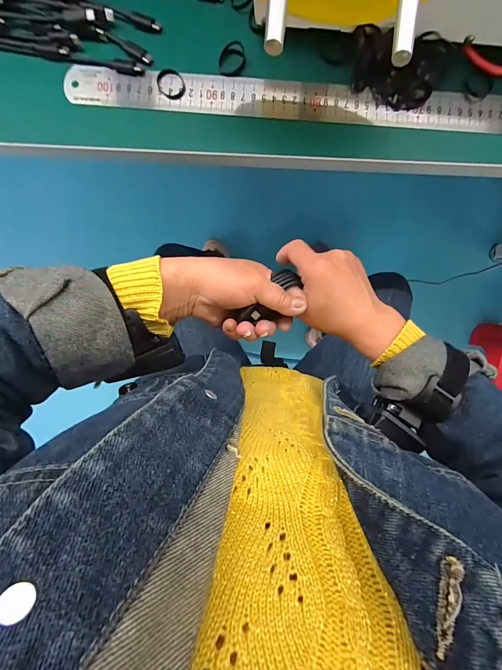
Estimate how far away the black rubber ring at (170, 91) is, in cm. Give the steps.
Edge pixels: (170, 68), (170, 100)
Real span: about 3.0 cm
Span in pixels = 100 - 68 = 32 px
Focal length: about 310 px
Distance = focal length * real span / span in pixels = 310 * 3.0 / 32 = 29.1 cm
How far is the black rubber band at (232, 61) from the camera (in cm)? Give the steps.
Edge pixels: (233, 40), (233, 77)
Real span: about 3.5 cm
Span in pixels = 77 - 40 = 37 px
Distance = focal length * real span / span in pixels = 310 * 3.5 / 37 = 29.3 cm
